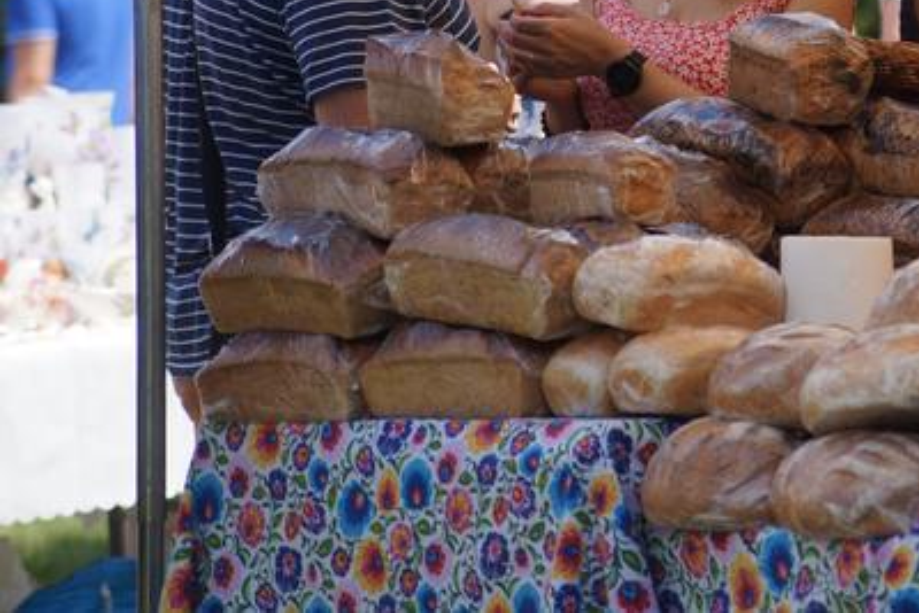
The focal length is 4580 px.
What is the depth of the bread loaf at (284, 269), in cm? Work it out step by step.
Edges: (199, 281), (386, 288)
Actual span ≈ 25.4 cm
Apparent span = √((386 - 199)² + (288 - 281)²) = 187 px
Distance = focal length × actual span / apparent span = 4580 × 25.4 / 187 = 622.1 cm
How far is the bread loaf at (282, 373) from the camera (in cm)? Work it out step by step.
Edges: (196, 381), (358, 381)
Actual span ≈ 22.2 cm
Apparent span = 358 - 196 = 162 px
Distance = focal length × actual span / apparent span = 4580 × 22.2 / 162 = 627.6 cm
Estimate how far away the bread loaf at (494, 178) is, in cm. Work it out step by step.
Edges: (510, 137), (510, 216)
Actual span ≈ 11.0 cm
Apparent span = 216 - 137 = 79 px
Distance = focal length × actual span / apparent span = 4580 × 11.0 / 79 = 637.7 cm
